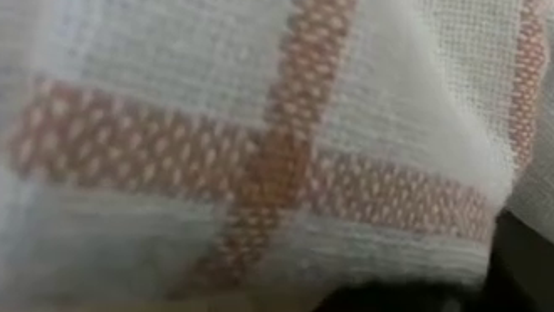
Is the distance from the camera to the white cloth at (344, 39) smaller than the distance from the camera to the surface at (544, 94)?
Yes

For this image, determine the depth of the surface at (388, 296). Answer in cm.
Somewhere near 6.7 cm.

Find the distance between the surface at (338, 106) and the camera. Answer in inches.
Approximately 3.0 in.

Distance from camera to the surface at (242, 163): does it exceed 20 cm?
No

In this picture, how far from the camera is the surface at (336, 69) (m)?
That's 0.076 m.

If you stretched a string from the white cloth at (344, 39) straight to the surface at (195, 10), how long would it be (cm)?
Estimated: 2.0 cm.

